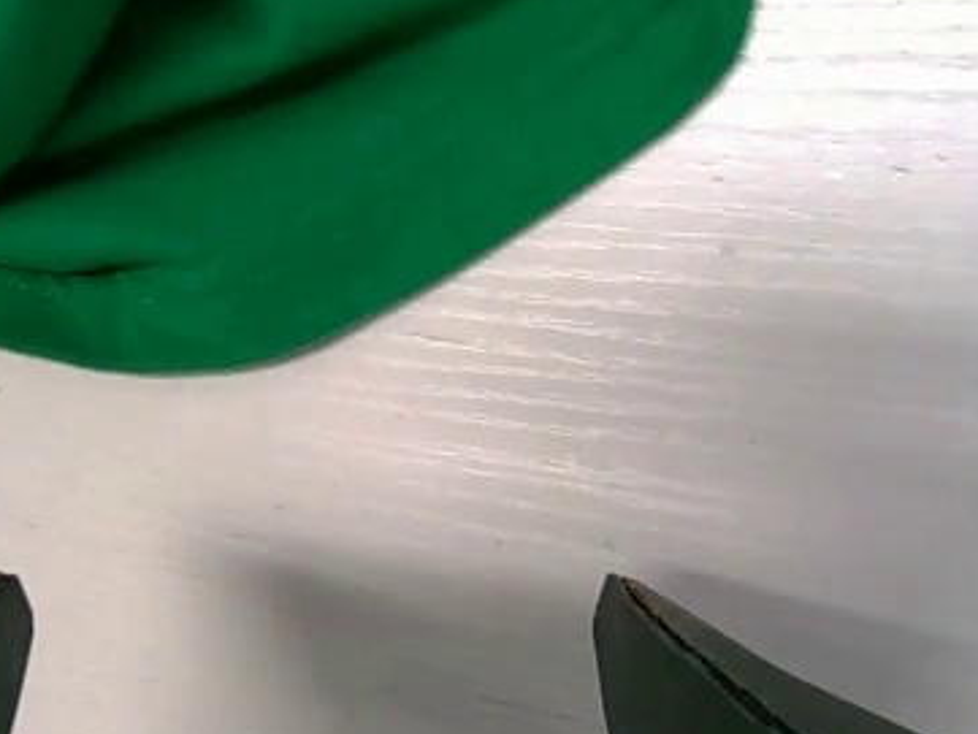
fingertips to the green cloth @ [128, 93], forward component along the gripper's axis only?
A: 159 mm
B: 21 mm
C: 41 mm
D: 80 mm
D
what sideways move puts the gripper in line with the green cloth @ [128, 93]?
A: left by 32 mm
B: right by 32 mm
A
